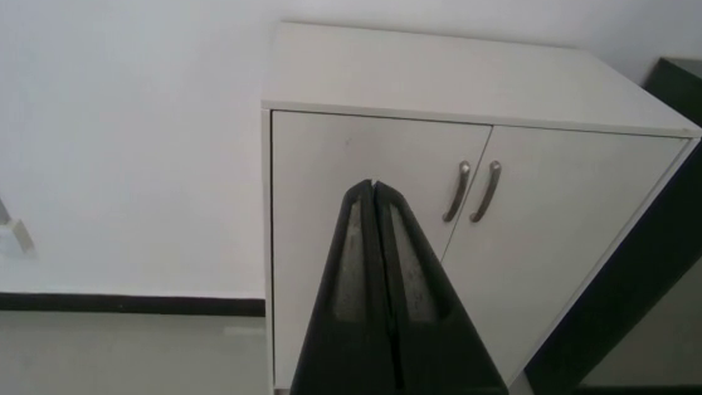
What's the distance from my viewpoint to point (53,40)? 60.9 cm.
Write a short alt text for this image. A black gripper pointing toward a closed white cabinet.
Work out how far the handles @ (487,194) is from point (508,229). 8.3 cm.
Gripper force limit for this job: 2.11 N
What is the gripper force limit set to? 2.11 N
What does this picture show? It shows a black gripper in front of a white two-door cabinet that stands against a plain white wall.
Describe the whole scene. A white cabinet with two closed doors and curved metal handles stands against a white wall. The wall has a dark baseboard above a grey floor, and something dark stands to the right of the cabinet. The black fingers of a gripper reach up from the bottom of the view.
If you measured from the camera, would point (508,229) or point (608,25) be closer? Point (508,229).
Of the handles @ (487,194) and point (395,14), is the latter farther from the camera? Yes.
